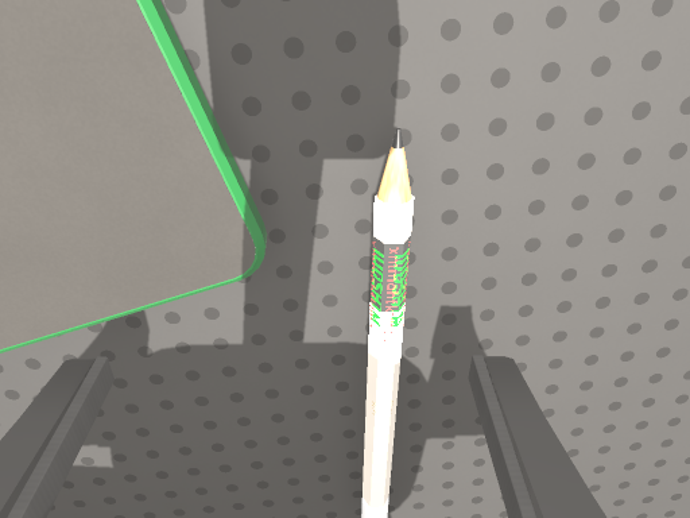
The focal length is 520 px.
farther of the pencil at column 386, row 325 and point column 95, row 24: the pencil at column 386, row 325
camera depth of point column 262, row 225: 12 cm
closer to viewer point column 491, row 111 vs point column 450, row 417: point column 491, row 111
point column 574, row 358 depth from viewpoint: 15 cm
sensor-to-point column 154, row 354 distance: 14 cm
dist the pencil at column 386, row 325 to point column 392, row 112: 5 cm
